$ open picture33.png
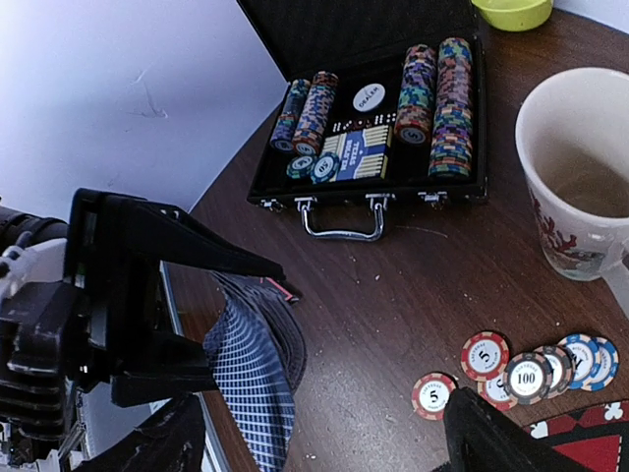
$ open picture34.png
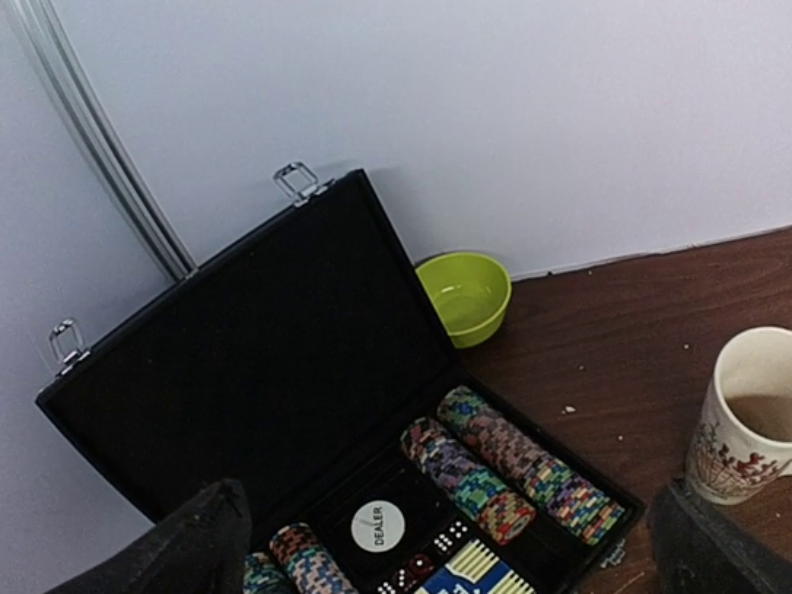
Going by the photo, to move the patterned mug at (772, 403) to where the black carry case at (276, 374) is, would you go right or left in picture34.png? left
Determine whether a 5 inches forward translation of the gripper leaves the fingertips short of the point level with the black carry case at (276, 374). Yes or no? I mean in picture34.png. yes
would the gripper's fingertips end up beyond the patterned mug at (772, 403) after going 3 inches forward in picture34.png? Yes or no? no
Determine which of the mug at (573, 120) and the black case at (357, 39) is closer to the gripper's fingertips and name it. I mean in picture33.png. the mug
